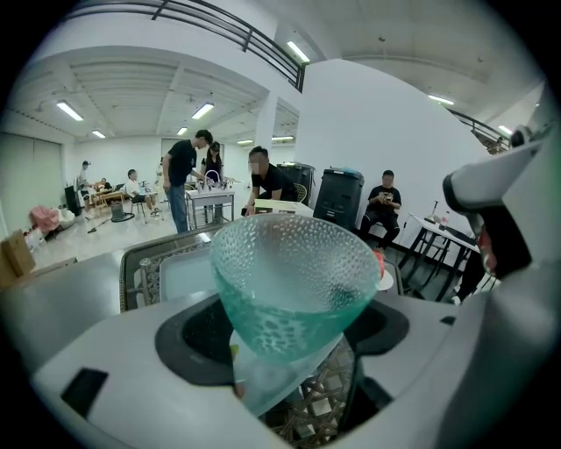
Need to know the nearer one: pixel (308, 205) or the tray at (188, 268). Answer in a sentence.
Comparing how far pixel (308, 205) and the tray at (188, 268) are from the camera, the nearer is the tray at (188, 268).
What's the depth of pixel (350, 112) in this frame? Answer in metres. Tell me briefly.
Pixel (350, 112) lies at roughly 1.86 m from the camera.
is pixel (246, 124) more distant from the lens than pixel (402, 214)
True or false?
True
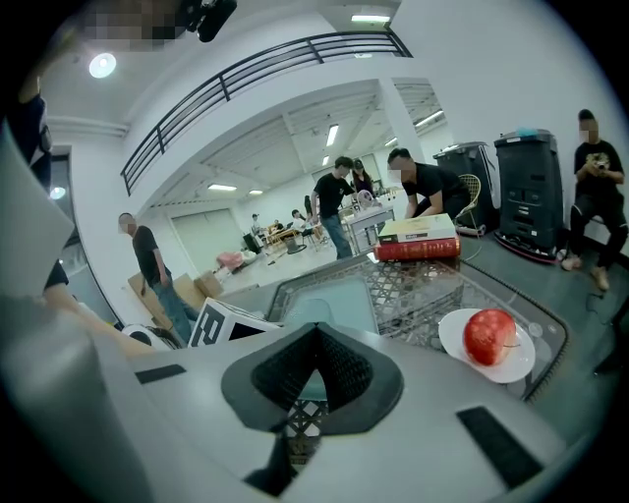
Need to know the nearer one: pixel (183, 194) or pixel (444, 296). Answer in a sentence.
Comparing how far pixel (183, 194) and pixel (444, 296) are from the camera, the nearer is pixel (444, 296).
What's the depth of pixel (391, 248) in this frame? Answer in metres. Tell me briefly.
Pixel (391, 248) lies at roughly 0.46 m from the camera.
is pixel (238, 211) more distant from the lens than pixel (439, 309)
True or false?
True
